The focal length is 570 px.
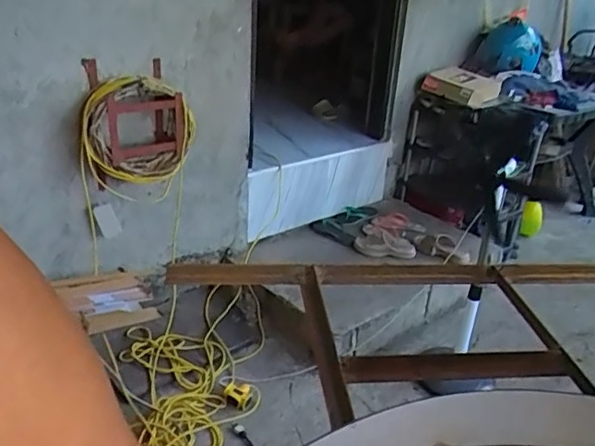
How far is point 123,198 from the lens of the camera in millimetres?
1845

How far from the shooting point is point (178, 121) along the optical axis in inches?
69.00

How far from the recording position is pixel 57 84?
5.576ft

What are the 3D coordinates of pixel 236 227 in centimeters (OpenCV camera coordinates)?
(-25.4, 1.8, 240.2)

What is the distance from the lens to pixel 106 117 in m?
1.638

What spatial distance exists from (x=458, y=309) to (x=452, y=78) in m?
1.132

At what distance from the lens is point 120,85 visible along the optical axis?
1.654 m

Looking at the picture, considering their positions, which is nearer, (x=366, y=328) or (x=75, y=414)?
(x=75, y=414)

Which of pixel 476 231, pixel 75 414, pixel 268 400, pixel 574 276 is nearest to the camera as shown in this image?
pixel 75 414

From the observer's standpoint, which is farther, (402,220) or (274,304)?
(402,220)

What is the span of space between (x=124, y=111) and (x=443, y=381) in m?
1.447

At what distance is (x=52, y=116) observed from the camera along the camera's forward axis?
172.8cm

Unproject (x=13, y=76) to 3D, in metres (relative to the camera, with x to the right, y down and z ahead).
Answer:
(-0.832, -0.431, 1.689)

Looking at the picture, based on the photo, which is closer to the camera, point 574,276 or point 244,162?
point 574,276

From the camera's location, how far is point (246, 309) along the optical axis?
82.61 inches

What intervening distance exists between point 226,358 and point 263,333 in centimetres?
15.7

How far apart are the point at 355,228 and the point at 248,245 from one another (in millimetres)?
512

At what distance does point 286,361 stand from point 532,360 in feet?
4.169

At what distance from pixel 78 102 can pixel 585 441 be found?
5.195ft

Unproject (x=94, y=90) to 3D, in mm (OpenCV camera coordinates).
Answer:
(-596, -388, 1691)

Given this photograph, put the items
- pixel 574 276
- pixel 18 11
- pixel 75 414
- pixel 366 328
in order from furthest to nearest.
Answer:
pixel 366 328 → pixel 18 11 → pixel 574 276 → pixel 75 414

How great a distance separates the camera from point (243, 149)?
2236mm

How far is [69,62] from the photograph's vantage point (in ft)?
5.574
